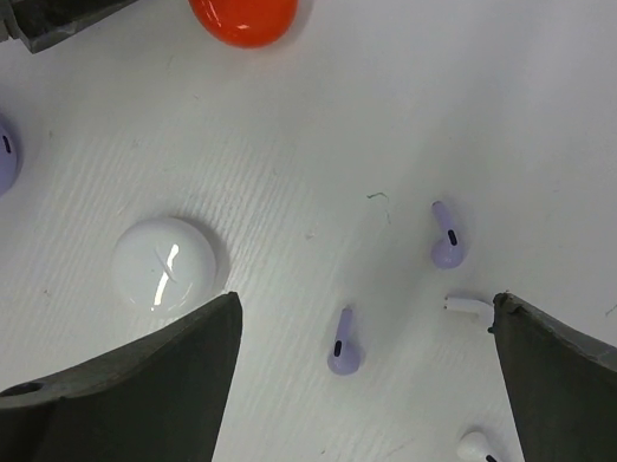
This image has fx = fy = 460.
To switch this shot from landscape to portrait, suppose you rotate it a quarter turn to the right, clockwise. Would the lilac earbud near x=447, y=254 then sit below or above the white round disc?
below
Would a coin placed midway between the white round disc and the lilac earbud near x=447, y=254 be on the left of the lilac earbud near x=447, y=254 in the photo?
yes
